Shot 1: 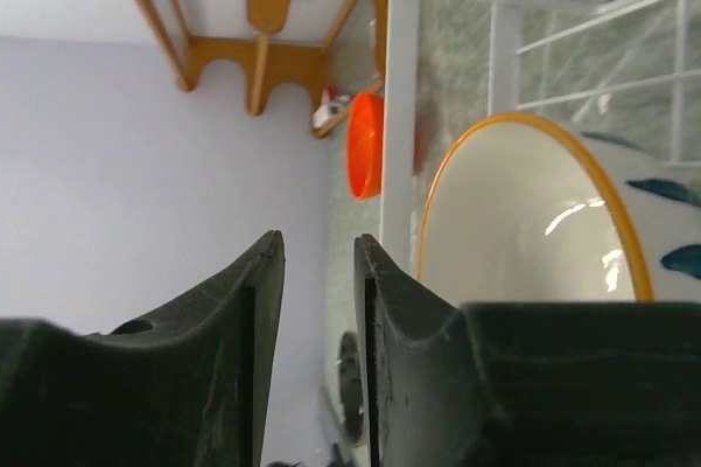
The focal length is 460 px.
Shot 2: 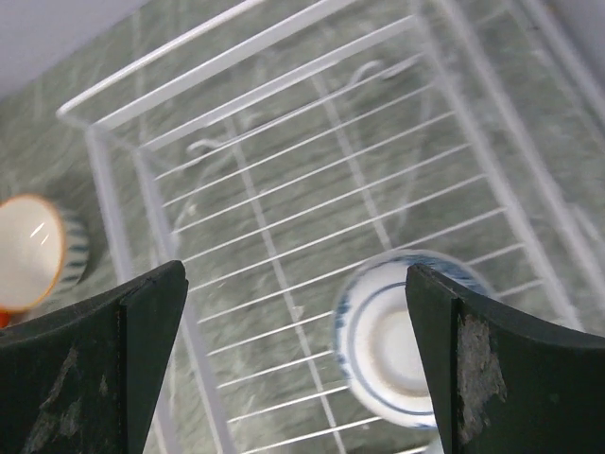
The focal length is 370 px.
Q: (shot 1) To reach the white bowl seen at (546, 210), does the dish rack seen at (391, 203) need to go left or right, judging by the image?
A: Right.
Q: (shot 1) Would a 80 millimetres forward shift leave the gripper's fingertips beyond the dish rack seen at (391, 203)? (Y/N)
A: Y.
